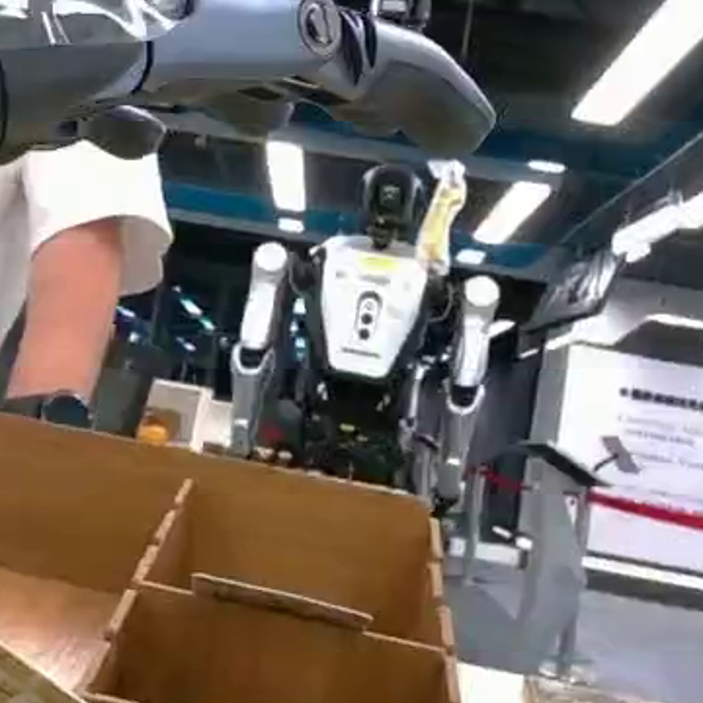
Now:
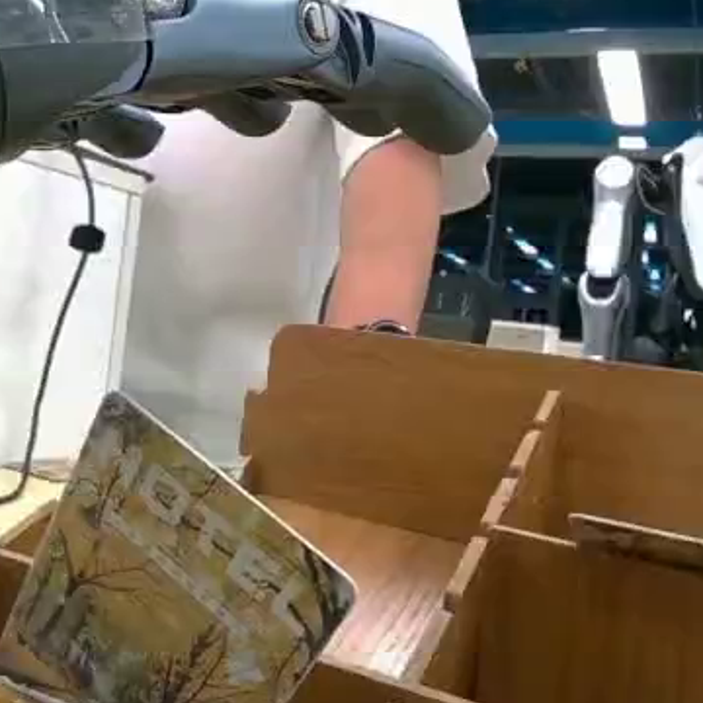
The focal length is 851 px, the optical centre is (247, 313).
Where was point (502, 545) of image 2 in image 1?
[145, 595]
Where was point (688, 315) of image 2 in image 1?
[321, 387]
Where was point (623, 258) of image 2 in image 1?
[271, 335]
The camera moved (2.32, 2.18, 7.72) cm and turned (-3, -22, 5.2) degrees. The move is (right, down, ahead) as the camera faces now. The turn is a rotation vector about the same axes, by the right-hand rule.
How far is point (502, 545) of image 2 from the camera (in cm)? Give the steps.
In image 1: (145, 595)
Lens distortion: small
Without the rotation = (145, 595) rotated by (3, 22, -5.2) degrees = (501, 548)
Parallax in y = 548 - 545 = 3 px, too small to triangulate
Depth ~ 18.3 cm
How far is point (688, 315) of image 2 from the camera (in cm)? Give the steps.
In image 1: (321, 387)
Lens distortion: small
Without the rotation = (321, 387) rotated by (3, 22, -5.2) degrees = (684, 324)
Parallax in y = 324 - 315 = 9 px, too small to triangulate
Depth ~ 194.6 cm
